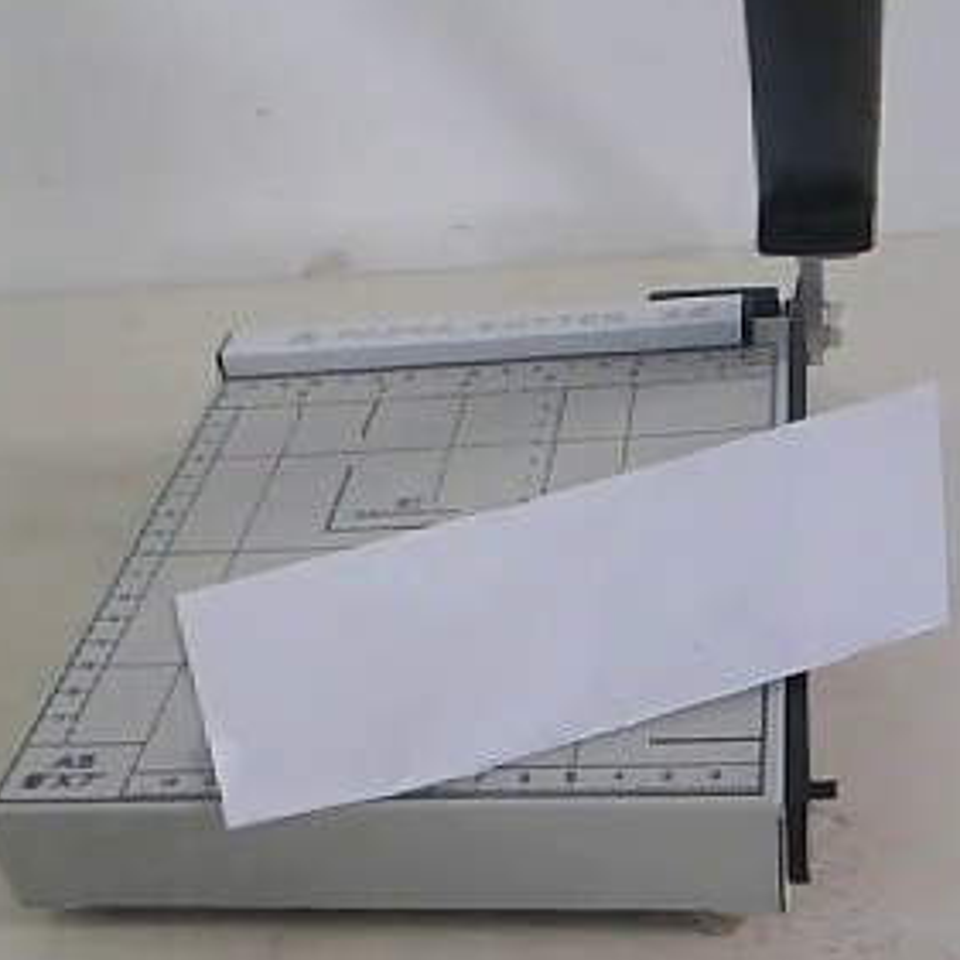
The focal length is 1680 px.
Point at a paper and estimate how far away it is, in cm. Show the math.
Pixel: (421, 657)
Opposite edges: (201, 719), (944, 511)
Size in pixels = √((944 − 201)² + (719 − 511)²) = 772 px
Real size ≈ 18.1 cm
Depth = focal length × real size / size in pixels = 1680 × 18.1 / 772 = 39.4 cm
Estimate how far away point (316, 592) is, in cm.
41.9
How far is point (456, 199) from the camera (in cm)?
65.2
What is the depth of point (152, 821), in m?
0.37
